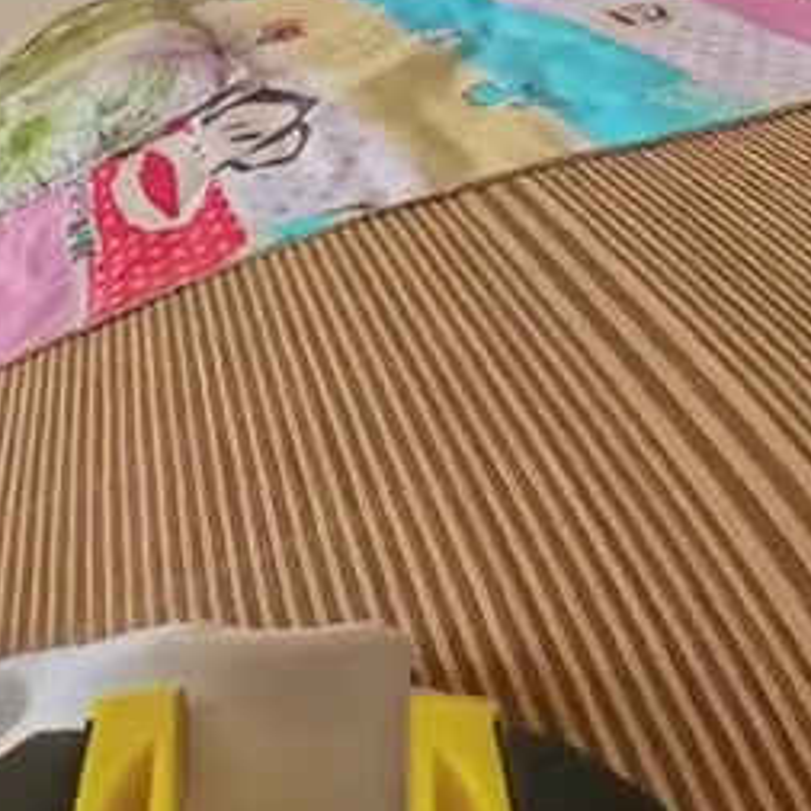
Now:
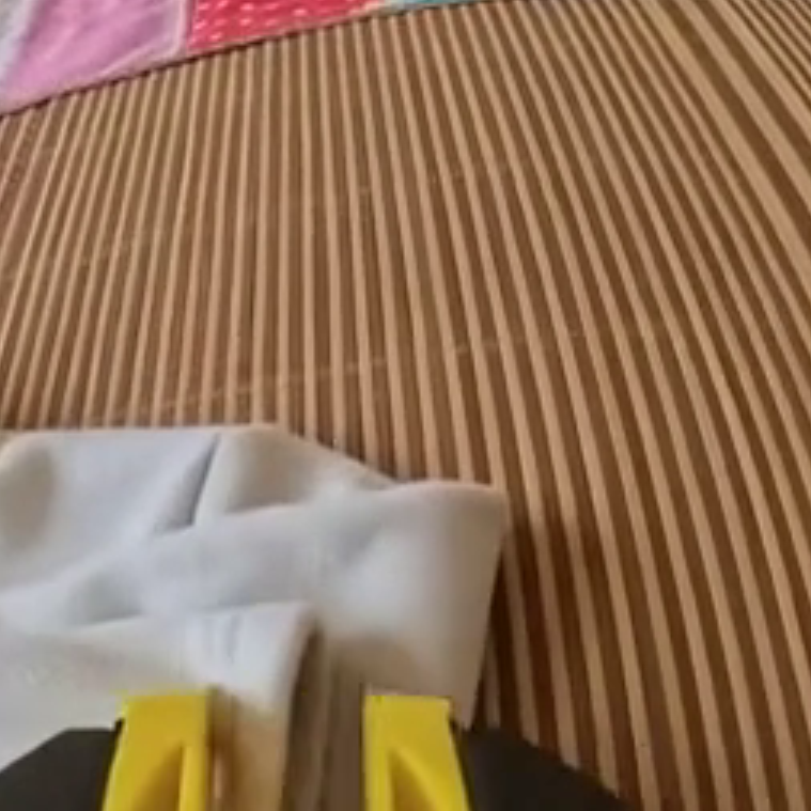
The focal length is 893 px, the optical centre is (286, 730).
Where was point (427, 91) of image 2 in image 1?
[297, 316]
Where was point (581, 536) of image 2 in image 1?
[481, 658]
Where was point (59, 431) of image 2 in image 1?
[27, 654]
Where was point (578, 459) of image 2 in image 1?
[468, 593]
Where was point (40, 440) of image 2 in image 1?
[10, 666]
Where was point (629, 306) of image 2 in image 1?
[489, 458]
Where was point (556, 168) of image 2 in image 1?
[412, 359]
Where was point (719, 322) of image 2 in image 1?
[566, 453]
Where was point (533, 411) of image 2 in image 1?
[422, 561]
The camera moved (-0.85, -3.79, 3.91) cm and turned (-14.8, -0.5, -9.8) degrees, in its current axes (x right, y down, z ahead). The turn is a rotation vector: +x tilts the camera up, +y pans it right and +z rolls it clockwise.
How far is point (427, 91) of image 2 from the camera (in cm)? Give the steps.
Same point in image 1: (297, 316)
Lens distortion: too large to triangulate
Depth by eye ≈ 39.1 cm
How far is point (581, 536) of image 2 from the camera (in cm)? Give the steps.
Same point in image 1: (481, 658)
Lens distortion: too large to triangulate
Depth by eye ≈ 27.6 cm
